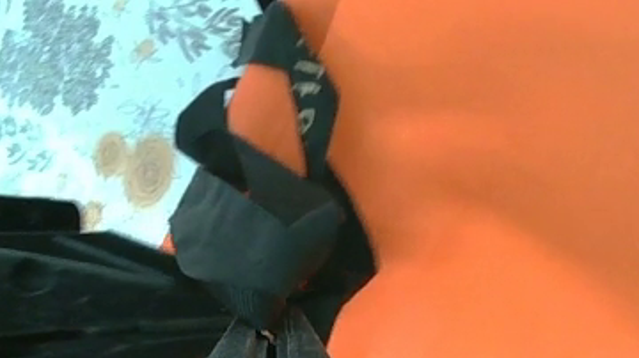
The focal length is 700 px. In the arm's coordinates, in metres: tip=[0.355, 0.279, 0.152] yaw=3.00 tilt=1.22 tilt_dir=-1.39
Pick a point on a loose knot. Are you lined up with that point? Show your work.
Loose knot: at (263, 243)
Spot straight below the gripper: (460, 344)
Offset right in the picture ≈ -0.004 m
Offset up in the picture ≈ 0.018 m
Picture right, in the arm's axes = (cos(yaw), sin(yaw)) = (cos(3.00), sin(3.00)) = (-0.990, 0.141)
Picture up, in the arm's axes = (-sin(yaw), cos(yaw)) = (-0.141, -0.990)
Move = offset right × picture right + offset up × picture up = -0.004 × (-0.990, 0.141) + 0.018 × (-0.141, -0.990) = (0.001, -0.018) m
New position = tip + move = (0.355, 0.279) + (0.001, -0.018) = (0.356, 0.261) m
Length of the move = √(0.001² + (-0.018)²) = 0.018 m
Lined up (within 0.02 m)? 0.018 < 0.02, so yes
